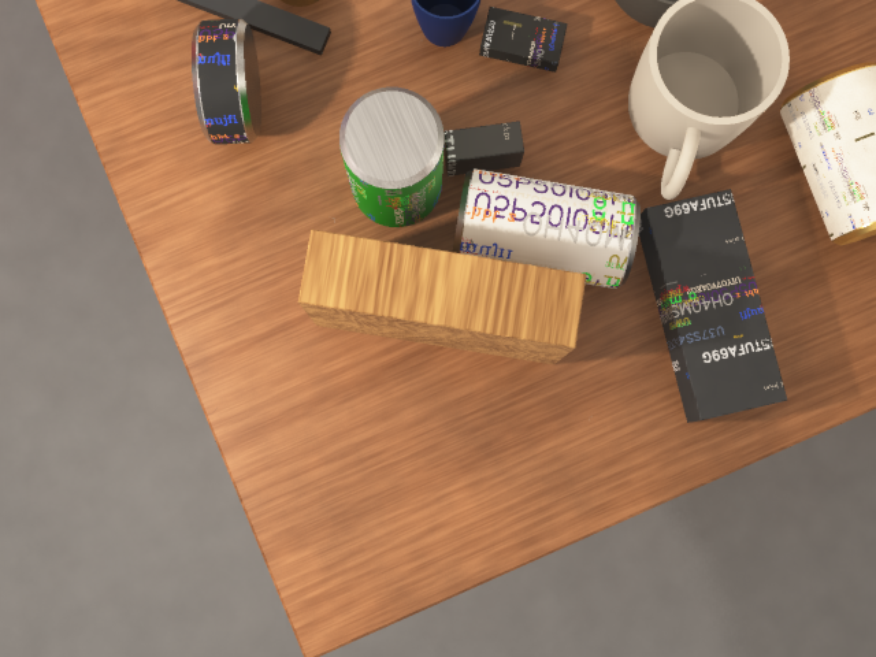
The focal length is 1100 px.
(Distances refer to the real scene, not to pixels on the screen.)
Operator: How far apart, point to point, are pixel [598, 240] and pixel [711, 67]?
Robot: 18 centimetres
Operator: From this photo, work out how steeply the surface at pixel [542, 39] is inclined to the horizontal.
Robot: 0°
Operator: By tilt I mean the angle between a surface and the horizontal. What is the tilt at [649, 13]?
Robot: 86°
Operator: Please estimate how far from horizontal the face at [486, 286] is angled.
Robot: 0°
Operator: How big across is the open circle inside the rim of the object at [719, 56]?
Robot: 8 centimetres
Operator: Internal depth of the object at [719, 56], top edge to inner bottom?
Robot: 9 centimetres
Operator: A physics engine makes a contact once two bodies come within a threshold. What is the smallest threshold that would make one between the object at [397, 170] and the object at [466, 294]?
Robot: 3 centimetres
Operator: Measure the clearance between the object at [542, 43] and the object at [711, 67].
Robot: 5 centimetres
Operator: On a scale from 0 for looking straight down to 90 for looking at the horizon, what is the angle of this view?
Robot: 7°
